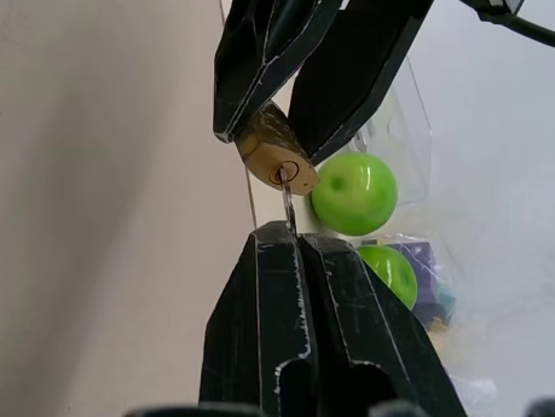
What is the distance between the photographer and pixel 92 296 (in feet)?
0.57

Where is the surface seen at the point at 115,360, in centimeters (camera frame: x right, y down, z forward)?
(-6.2, 5.8, 17.8)

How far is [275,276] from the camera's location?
7.1 centimetres

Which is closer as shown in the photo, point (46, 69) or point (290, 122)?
point (290, 122)

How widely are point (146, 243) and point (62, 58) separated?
0.280 ft

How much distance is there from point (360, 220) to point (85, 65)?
0.24 meters

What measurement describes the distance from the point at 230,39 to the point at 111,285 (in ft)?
0.37

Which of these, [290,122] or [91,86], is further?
[91,86]

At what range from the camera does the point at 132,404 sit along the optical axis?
0.587 feet

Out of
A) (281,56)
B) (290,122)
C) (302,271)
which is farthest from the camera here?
(290,122)

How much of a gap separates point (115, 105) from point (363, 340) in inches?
7.41

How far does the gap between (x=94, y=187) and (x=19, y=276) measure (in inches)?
2.02

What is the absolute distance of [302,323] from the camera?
0.209 ft

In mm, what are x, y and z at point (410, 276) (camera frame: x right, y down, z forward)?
(109, 55, 391)

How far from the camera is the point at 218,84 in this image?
11.7 cm

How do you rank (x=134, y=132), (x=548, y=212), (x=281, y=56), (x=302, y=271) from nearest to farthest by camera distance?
(x=302, y=271), (x=281, y=56), (x=134, y=132), (x=548, y=212)

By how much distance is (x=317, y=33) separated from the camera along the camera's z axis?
0.11 meters

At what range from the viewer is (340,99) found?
5.32 inches

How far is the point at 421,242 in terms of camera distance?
0.43 metres

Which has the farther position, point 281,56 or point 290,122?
point 290,122

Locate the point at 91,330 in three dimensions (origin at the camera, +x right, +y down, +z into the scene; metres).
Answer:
(-0.068, 0.045, 0.171)

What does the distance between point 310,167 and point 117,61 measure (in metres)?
0.14

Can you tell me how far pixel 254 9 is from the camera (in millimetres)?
107
